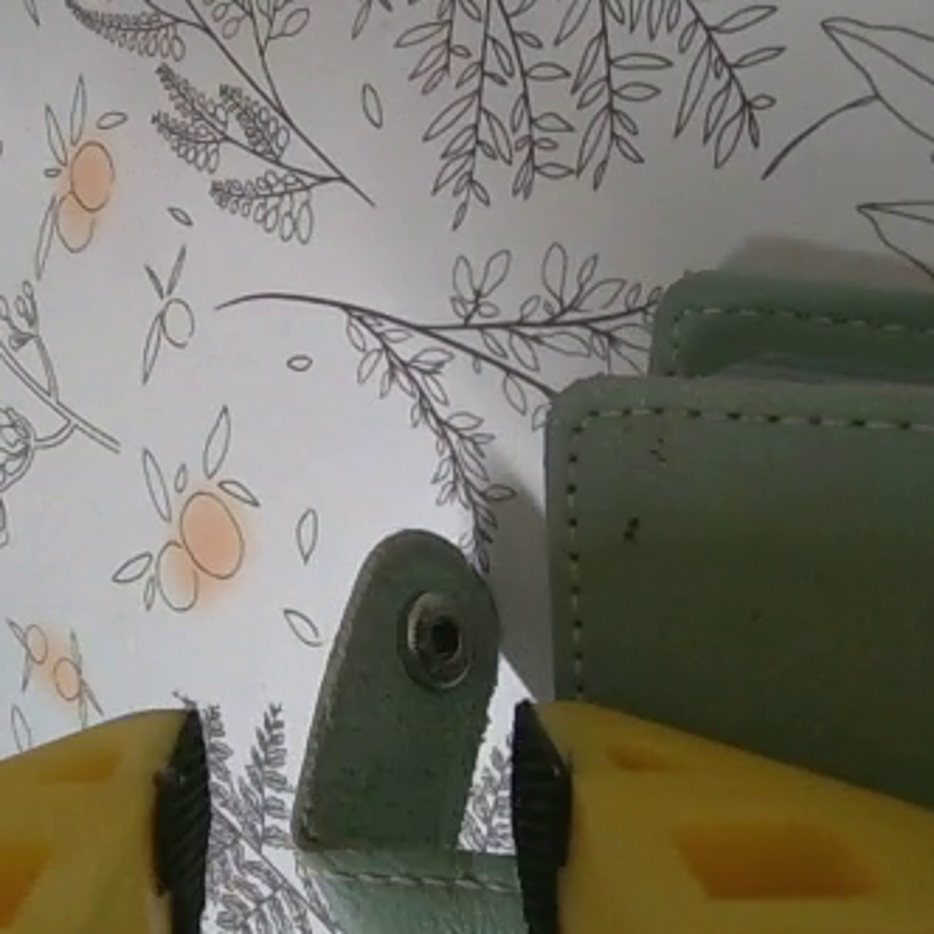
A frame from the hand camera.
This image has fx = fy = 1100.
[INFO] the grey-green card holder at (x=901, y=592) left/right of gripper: Right.
